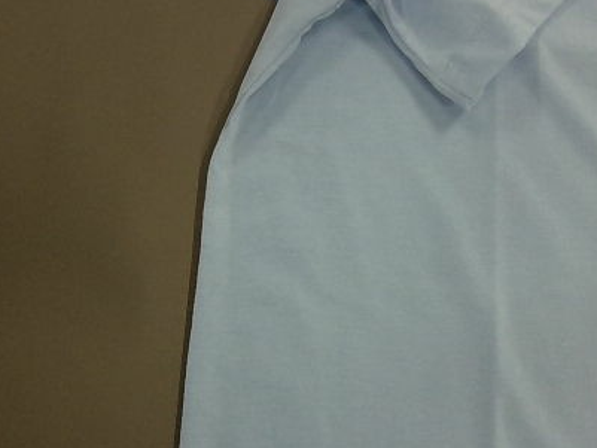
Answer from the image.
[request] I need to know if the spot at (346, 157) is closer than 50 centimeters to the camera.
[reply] Yes
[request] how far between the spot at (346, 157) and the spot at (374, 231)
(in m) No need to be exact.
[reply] About 0.04 meters
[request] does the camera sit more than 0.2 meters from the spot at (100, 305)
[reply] Yes
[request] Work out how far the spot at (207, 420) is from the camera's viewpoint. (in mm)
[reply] About 284 millimeters
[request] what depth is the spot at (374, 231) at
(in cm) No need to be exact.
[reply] About 32 centimeters
